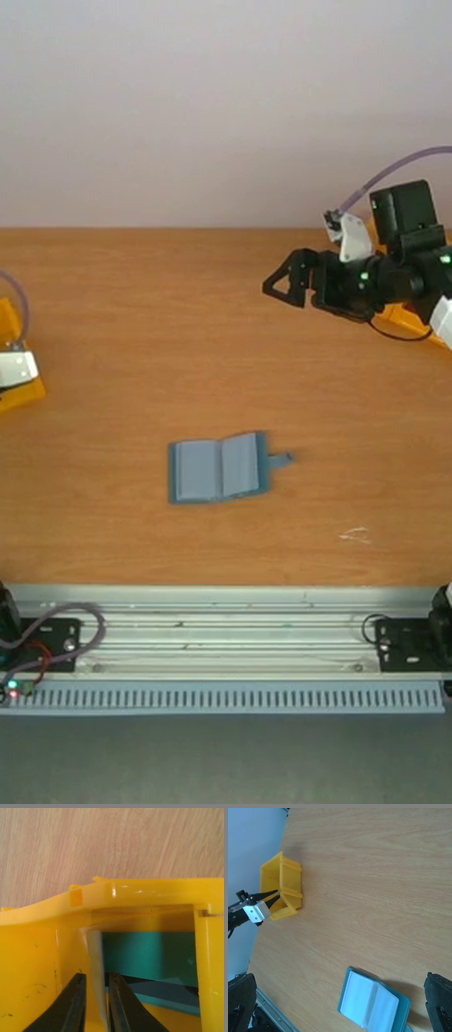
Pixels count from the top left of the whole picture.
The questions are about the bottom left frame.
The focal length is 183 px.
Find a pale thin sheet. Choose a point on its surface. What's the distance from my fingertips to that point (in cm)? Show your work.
Where the fingertips would meet: at (97, 983), depth ~ 9.5 cm
Pale thin sheet: at (94, 957), depth ~ 16.5 cm
Forward = object depth - fingertip depth = 16.5 - 9.5 = 7.0 cm
Right of the fingertips ~ -0.3 cm
Down from the fingertips ~ 0.1 cm
Total distance = sqrt(forward**2 + right**2 + down**2) = sqrt(7.0**2 + (-0.3)**2 + 0.1**2) = 7.0 cm
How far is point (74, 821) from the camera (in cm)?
18.4
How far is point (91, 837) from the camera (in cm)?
17.1
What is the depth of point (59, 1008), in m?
0.07
